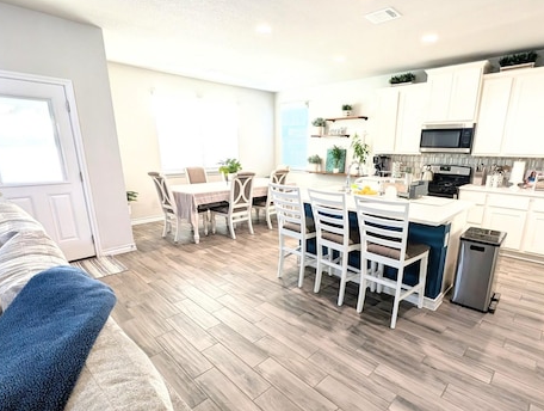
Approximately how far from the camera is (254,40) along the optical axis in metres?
3.62

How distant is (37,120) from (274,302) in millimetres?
3196

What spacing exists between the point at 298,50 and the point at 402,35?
1329 millimetres

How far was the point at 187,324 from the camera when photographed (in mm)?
2422

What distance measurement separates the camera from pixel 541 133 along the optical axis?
3158mm

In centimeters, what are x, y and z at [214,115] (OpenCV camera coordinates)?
(-111, -184, 632)

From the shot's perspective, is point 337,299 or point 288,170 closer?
point 337,299

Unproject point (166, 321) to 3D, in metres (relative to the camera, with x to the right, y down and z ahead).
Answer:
(-0.84, 0.98, 2.47)

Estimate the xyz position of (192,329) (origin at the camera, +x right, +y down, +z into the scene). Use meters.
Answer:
(-0.61, 1.00, 2.36)

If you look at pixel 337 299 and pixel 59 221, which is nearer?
pixel 337 299

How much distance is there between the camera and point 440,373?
1.67 m

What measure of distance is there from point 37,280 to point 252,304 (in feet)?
6.02

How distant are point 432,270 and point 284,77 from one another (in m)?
4.39

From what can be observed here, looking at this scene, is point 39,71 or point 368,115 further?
point 368,115

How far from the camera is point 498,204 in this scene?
337cm

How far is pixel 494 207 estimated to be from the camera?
3.40 metres

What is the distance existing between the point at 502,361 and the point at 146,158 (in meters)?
5.81

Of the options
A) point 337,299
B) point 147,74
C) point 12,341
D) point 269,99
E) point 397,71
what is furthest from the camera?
point 269,99

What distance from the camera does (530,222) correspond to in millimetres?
3131

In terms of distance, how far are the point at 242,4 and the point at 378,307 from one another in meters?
2.99

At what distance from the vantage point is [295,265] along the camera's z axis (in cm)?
347

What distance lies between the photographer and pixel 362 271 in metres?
2.38

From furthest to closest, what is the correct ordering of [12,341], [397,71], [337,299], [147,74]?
[147,74] → [397,71] → [337,299] → [12,341]
